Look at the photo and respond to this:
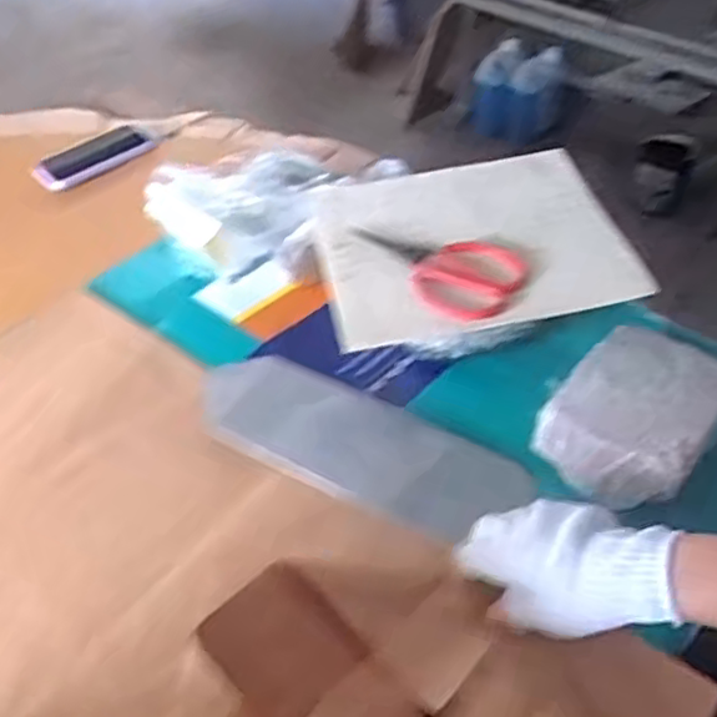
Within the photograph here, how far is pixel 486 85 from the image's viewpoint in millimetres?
2046

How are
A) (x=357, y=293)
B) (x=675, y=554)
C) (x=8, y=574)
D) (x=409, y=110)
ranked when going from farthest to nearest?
1. (x=409, y=110)
2. (x=357, y=293)
3. (x=8, y=574)
4. (x=675, y=554)

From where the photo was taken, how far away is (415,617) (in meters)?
0.526

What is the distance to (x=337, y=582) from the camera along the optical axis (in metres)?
0.523

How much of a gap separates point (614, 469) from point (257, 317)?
0.391 metres

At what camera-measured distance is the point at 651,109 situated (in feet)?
6.317

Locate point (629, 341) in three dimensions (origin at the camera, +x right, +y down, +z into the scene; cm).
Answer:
(23.4, -1.5, 66.6)

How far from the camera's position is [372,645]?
0.509 metres

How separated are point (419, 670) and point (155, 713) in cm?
18.2

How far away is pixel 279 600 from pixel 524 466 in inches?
9.71

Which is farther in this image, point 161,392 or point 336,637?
point 161,392

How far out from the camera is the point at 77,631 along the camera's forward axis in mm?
585

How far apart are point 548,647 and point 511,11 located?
1.927 meters

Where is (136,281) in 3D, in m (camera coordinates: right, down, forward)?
(-0.250, -0.087, 0.876)

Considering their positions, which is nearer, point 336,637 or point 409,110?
point 336,637

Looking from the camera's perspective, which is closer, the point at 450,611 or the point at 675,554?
the point at 675,554

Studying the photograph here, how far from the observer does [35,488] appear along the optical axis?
0.677 m

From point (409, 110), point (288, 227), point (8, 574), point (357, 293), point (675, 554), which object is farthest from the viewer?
point (409, 110)

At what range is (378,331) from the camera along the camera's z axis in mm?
697

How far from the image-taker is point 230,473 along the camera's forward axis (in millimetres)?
675

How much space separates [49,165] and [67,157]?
2.8cm

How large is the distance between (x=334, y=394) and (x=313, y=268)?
6.34 inches

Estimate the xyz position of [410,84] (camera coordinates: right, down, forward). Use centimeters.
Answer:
(16.9, -88.4, 248.0)
